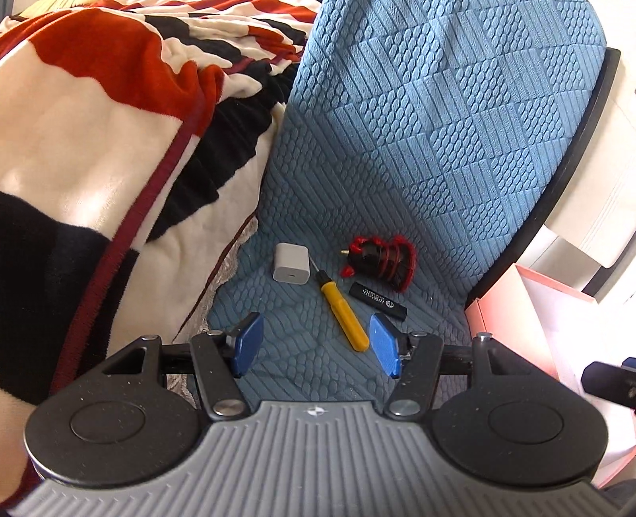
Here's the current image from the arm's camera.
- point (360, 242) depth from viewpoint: 40.9 cm
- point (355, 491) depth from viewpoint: 3.9 cm
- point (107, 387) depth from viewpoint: 5.7 cm
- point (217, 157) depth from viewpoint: 26.1 cm
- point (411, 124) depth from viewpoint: 32.7 cm
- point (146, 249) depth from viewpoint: 17.0 cm
